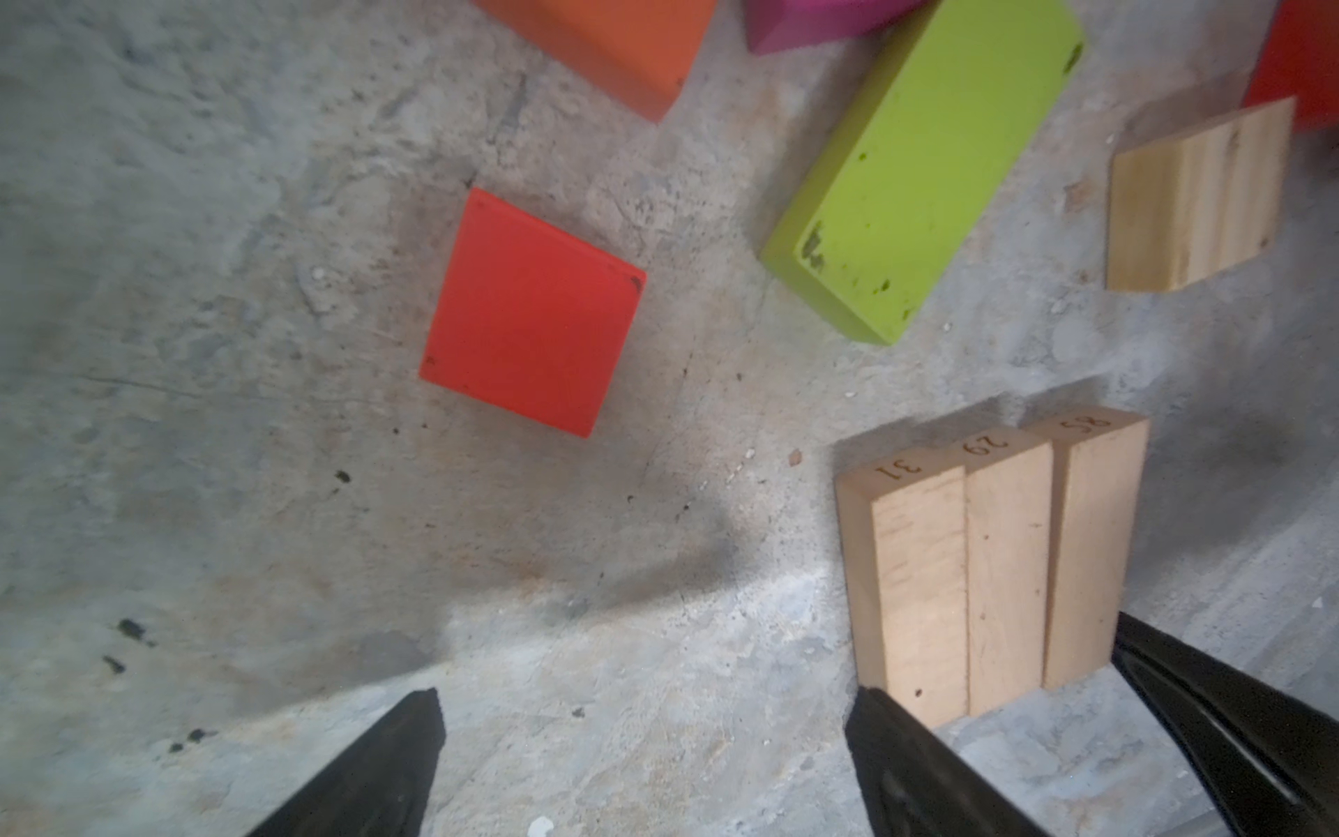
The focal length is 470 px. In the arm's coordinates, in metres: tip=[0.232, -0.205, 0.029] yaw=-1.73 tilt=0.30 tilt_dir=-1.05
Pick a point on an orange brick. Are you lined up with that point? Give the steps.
Orange brick: pixel (615, 43)
Spot straight below the gripper: (618, 635)
Offset right in the image ≈ -0.002 m
Offset up in the image ≈ 0.109 m
Image right, in the arm's axes = (cos(yaw), sin(yaw)) = (cos(-1.73), sin(-1.73)) = (-0.159, -0.987)
Image up, in the arm's axes = (-sin(yaw), cos(yaw)) = (0.987, -0.159)
Move = offset right × image right + offset up × image up = -0.002 × (-0.159, -0.987) + 0.109 × (0.987, -0.159) = (0.108, -0.015) m
Goal = tip + move = (0.232, -0.205) + (0.108, -0.015) = (0.340, -0.220) m
Distance to move = √(0.108² + (-0.015)²) = 0.109 m
Lined up (within 0.02 m)? 0.109 ≥ 0.02, so no
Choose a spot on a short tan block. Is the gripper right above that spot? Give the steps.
Short tan block: pixel (1194, 204)
Spot straight below the gripper: (618, 635)
Offset right in the image ≈ 0.125 m
Offset up in the image ≈ 0.094 m
Image right, in the arm's axes = (cos(yaw), sin(yaw)) = (cos(-1.73), sin(-1.73)) = (-0.159, -0.987)
Image up, in the arm's axes = (-sin(yaw), cos(yaw)) = (0.987, -0.159)
Move = offset right × image right + offset up × image up = 0.125 × (-0.159, -0.987) + 0.094 × (0.987, -0.159) = (0.073, -0.138) m
Goal = tip + move = (0.232, -0.205) + (0.073, -0.138) = (0.305, -0.343) m
Distance to move = √(0.073² + (-0.138)²) = 0.156 m
Lined up (within 0.02 m)? 0.156 ≥ 0.02, so no
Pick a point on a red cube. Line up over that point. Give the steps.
Red cube: pixel (531, 312)
Spot straight below the gripper: (618, 635)
Offset right in the image ≈ -0.017 m
Offset up in the image ≈ 0.073 m
Image right, in the arm's axes = (cos(yaw), sin(yaw)) = (cos(-1.73), sin(-1.73)) = (-0.159, -0.987)
Image up, in the arm's axes = (-sin(yaw), cos(yaw)) = (0.987, -0.159)
Move = offset right × image right + offset up × image up = -0.017 × (-0.159, -0.987) + 0.073 × (0.987, -0.159) = (0.075, 0.005) m
Goal = tip + move = (0.232, -0.205) + (0.075, 0.005) = (0.307, -0.200) m
Distance to move = √(0.075² + 0.005²) = 0.075 m
Lined up already (within 0.02 m)? 0.075 ≥ 0.02, so no
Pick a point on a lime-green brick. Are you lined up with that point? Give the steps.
Lime-green brick: pixel (922, 158)
Spot straight below the gripper: (618, 635)
Offset right in the image ≈ 0.054 m
Offset up in the image ≈ 0.098 m
Image right, in the arm's axes = (cos(yaw), sin(yaw)) = (cos(-1.73), sin(-1.73)) = (-0.159, -0.987)
Image up, in the arm's axes = (-sin(yaw), cos(yaw)) = (0.987, -0.159)
Move = offset right × image right + offset up × image up = 0.054 × (-0.159, -0.987) + 0.098 × (0.987, -0.159) = (0.088, -0.069) m
Goal = tip + move = (0.232, -0.205) + (0.088, -0.069) = (0.320, -0.274) m
Distance to move = √(0.088² + (-0.069)²) = 0.112 m
Lined up (within 0.02 m)? 0.112 ≥ 0.02, so no
